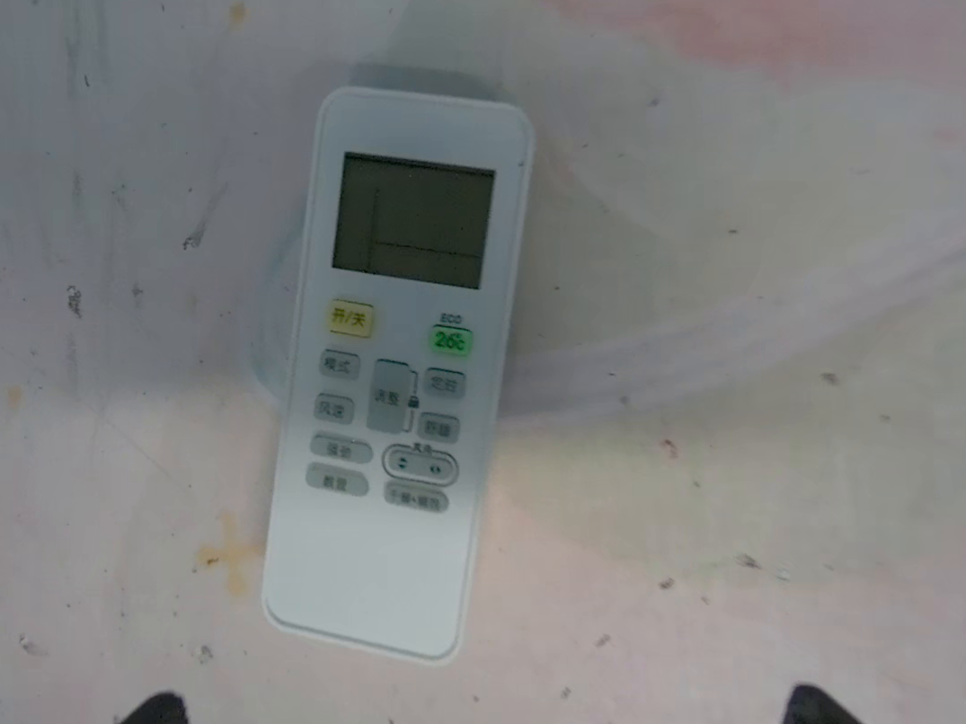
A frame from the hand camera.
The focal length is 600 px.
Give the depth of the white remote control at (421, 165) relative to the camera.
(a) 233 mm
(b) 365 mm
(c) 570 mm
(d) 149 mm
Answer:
d
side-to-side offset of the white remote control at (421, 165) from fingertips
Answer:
left: 12 mm
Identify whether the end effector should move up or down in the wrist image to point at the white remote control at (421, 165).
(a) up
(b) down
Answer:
a
